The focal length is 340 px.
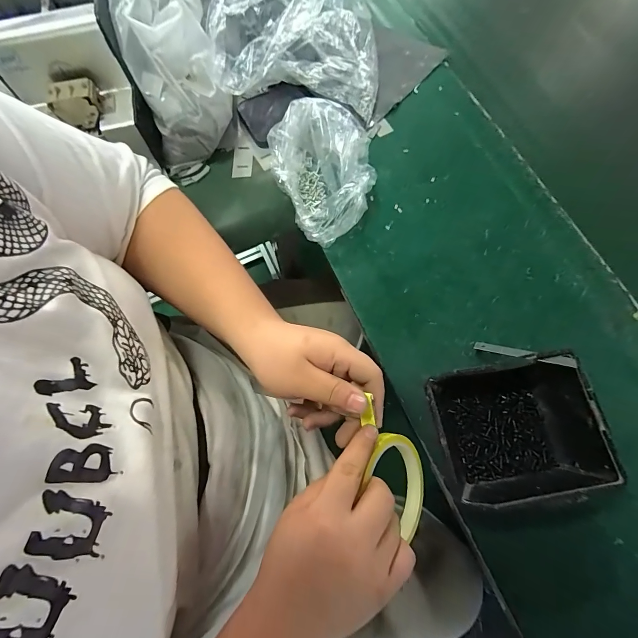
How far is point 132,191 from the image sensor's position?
1.038 ft

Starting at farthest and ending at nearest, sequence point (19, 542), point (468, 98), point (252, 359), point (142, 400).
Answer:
point (468, 98)
point (252, 359)
point (142, 400)
point (19, 542)

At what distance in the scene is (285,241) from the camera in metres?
0.566

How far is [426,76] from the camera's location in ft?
1.672

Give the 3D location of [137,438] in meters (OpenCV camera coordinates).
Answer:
(-0.119, 0.078, 0.215)

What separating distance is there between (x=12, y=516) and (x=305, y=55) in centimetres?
55.9

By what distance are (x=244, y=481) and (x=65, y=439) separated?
0.188 meters

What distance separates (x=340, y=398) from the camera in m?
0.264

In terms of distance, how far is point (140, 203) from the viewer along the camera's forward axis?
325 mm

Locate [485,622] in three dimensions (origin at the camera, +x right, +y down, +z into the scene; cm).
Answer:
(47.1, 86.7, 95.9)

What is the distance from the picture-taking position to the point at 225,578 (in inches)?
11.94

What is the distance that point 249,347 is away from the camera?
28.5 cm

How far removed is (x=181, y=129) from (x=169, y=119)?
0.051 ft

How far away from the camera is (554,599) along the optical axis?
300mm

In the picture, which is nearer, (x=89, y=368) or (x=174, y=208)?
(x=89, y=368)

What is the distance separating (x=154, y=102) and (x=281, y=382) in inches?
14.01

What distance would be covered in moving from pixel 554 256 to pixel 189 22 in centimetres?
49.1

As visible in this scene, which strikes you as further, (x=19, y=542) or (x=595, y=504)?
(x=595, y=504)

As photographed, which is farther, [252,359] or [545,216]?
[545,216]

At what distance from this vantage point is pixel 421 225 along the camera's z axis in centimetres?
43.6

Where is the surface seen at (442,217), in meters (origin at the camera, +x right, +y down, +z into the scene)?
(0.153, -0.125, 0.439)

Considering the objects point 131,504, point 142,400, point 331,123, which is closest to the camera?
point 131,504

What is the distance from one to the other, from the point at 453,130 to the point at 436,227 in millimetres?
155
